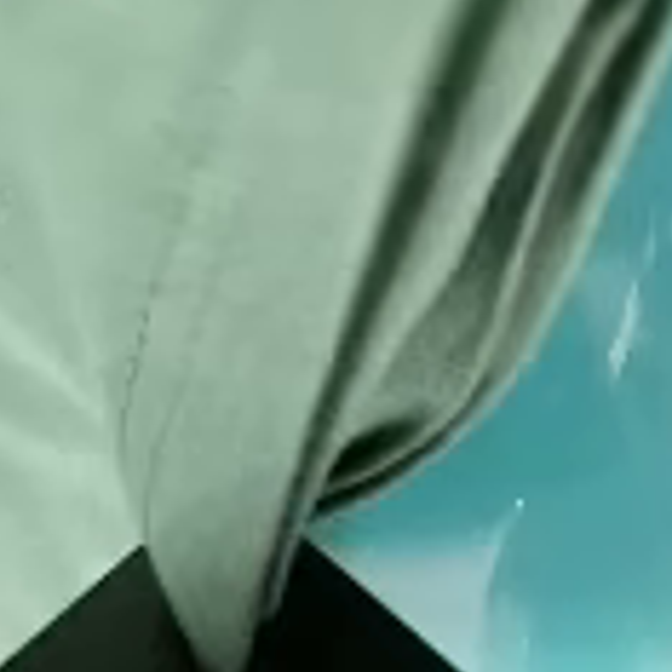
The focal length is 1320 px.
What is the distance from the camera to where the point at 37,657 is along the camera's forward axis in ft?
0.40

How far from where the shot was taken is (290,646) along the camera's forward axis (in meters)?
0.12

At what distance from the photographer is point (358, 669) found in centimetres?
12.0

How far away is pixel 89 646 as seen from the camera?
0.12 metres

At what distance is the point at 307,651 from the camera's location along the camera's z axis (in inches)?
4.87

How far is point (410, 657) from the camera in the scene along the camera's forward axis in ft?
0.41

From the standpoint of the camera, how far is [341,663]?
12.2 cm

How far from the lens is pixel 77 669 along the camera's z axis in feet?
0.38
